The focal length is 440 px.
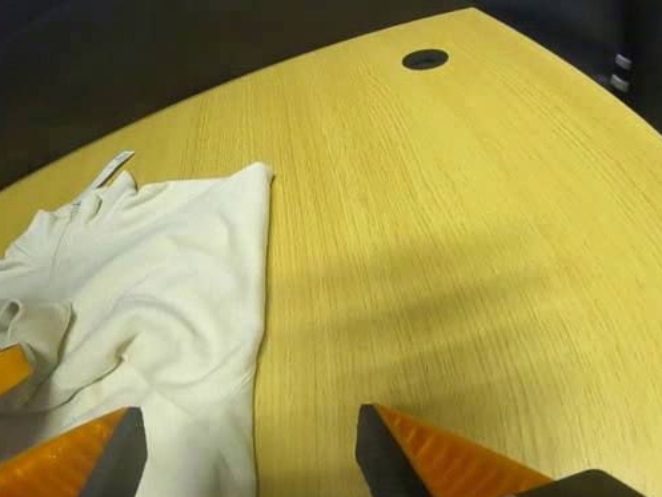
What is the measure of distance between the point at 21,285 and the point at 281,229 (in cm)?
33.1

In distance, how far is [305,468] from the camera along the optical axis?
0.710ft

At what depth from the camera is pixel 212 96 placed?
0.592 m

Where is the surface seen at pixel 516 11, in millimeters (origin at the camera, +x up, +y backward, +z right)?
(383, -502, 297)

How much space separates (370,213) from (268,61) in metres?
0.382

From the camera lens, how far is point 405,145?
38.5 cm

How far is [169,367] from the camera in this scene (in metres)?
0.265

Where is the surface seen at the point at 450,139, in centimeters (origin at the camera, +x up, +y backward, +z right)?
(11.0, -37.2, 11.3)

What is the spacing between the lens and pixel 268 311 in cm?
30.4

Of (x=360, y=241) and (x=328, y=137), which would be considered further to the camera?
(x=328, y=137)

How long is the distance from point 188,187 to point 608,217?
385mm

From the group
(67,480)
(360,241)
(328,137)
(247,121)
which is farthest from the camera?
(247,121)

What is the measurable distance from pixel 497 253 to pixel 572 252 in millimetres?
54

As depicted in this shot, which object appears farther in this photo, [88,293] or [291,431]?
[88,293]

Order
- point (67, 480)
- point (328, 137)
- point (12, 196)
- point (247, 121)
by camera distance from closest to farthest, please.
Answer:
1. point (67, 480)
2. point (328, 137)
3. point (247, 121)
4. point (12, 196)

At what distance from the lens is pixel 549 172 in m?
0.309

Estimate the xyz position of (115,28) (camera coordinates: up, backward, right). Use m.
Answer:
(0.325, -0.433, -0.263)

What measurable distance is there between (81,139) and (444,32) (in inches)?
24.04

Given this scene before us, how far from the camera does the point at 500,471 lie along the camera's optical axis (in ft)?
0.320

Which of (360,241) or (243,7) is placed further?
(243,7)

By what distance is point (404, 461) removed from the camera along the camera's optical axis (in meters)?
0.110

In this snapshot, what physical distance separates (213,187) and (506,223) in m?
0.261

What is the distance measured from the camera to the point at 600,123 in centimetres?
32.3
